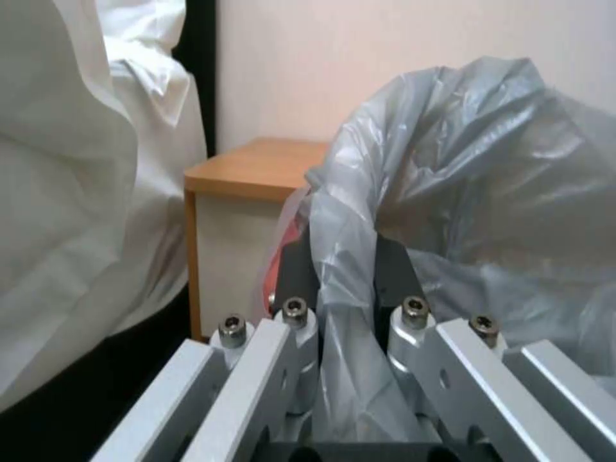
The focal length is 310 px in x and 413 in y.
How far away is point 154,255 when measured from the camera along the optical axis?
1.351 feet

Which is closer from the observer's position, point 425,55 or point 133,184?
point 133,184

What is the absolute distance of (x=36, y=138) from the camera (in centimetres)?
18.0

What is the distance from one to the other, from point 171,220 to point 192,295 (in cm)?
10.0

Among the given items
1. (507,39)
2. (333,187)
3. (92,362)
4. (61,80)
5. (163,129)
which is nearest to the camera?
(333,187)

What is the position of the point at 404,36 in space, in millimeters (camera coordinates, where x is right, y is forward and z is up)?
(181, 587, 274)

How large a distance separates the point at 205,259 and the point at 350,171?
0.932ft

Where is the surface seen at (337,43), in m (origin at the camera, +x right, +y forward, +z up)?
(0.056, 0.604, 0.270)

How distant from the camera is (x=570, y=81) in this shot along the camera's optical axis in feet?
1.866

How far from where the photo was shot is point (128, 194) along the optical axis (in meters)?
0.227

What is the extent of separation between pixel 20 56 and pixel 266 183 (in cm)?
20.8

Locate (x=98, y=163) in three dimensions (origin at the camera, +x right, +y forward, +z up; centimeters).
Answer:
(-14.2, 21.1, 3.4)

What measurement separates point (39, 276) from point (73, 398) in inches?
5.66

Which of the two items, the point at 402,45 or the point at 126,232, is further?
the point at 402,45

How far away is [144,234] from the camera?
385mm

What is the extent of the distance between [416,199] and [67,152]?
0.214 metres

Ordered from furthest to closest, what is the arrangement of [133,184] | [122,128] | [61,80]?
[133,184], [122,128], [61,80]

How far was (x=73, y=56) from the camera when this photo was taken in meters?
0.155

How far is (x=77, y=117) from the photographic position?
179 mm

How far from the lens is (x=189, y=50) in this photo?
1.901 feet

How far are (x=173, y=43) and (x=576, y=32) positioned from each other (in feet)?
2.277

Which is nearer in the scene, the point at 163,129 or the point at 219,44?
the point at 163,129

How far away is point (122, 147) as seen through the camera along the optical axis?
8.09 inches
